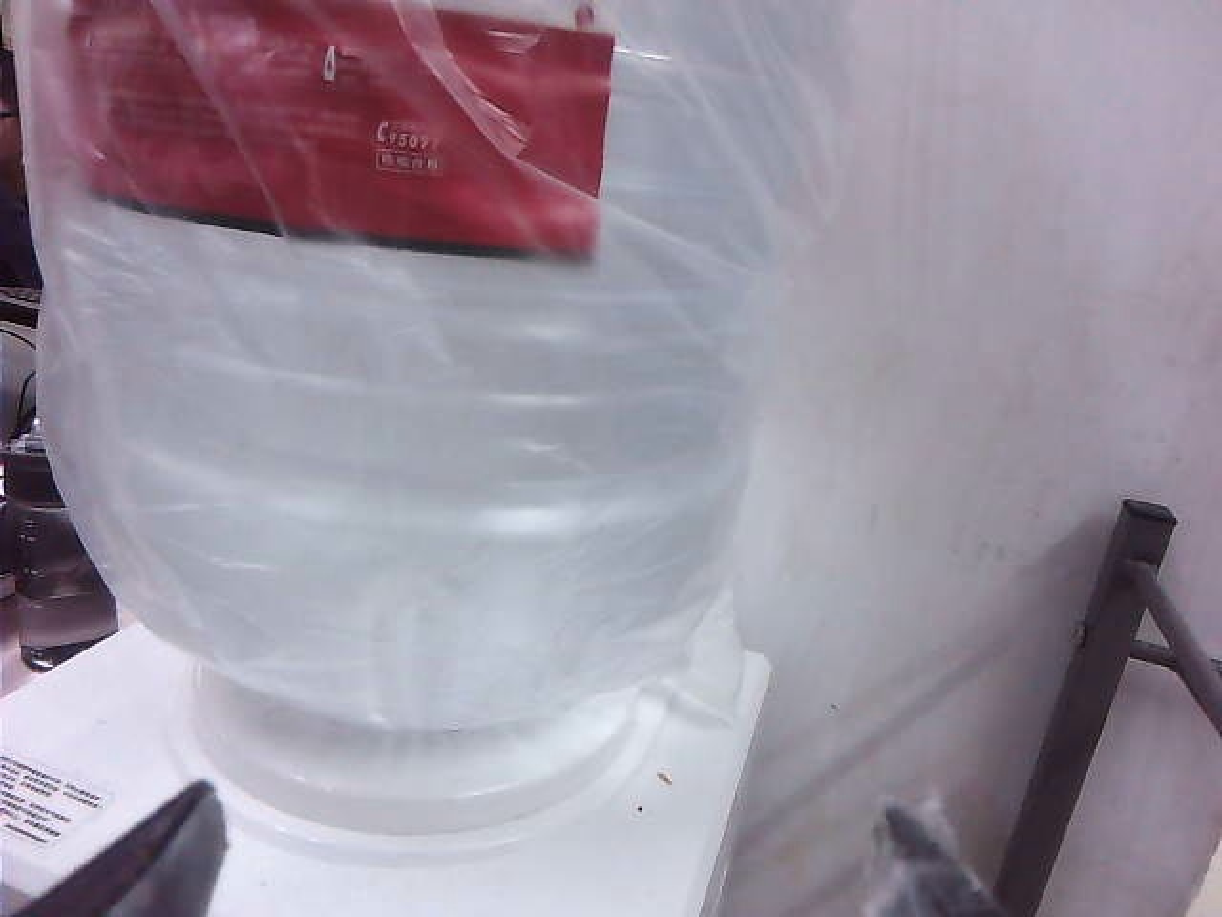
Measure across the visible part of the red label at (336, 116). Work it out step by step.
Real size ~ 13.9 cm
Edges: (74, 93), (603, 141)
Size in pixels = sqrt((603 - 74)**2 + (141 - 93)**2) = 531 px
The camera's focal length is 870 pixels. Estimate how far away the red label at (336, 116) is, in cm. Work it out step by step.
Distance from the camera = focal length * real size / size in pixels = 870 * 13.9 / 531 = 22.8 cm
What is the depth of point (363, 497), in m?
0.242
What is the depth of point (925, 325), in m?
0.416
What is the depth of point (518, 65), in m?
0.207
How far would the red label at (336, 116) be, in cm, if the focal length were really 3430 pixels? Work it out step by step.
Distance from the camera = focal length * real size / size in pixels = 3430 * 13.9 / 531 = 89.8 cm
